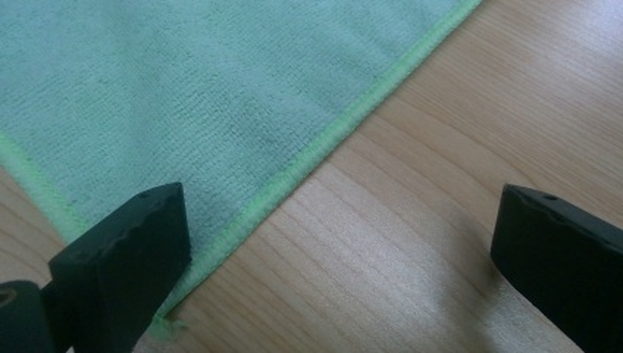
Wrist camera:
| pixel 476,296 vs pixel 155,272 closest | pixel 155,272 |
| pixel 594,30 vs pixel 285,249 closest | pixel 285,249 |
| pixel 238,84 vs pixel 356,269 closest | pixel 356,269 |
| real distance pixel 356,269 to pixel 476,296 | 0.04 m |
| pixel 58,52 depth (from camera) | 0.13 m |
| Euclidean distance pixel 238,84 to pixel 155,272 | 0.08 m |
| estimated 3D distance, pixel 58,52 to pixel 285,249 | 0.13 m |
